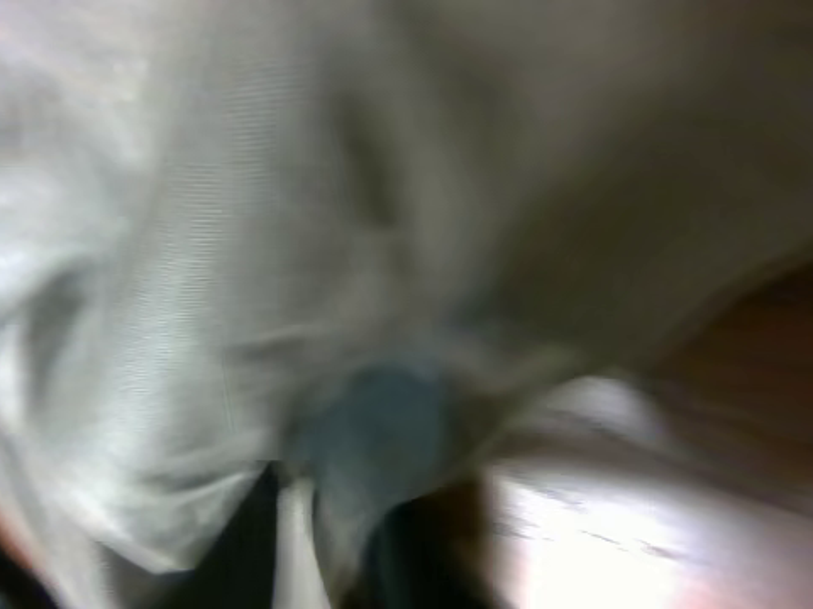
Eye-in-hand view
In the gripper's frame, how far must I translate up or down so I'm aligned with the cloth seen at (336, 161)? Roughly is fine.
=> up by 5 centimeters
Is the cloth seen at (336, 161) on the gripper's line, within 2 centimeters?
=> no
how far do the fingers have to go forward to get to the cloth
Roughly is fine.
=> 2 centimeters
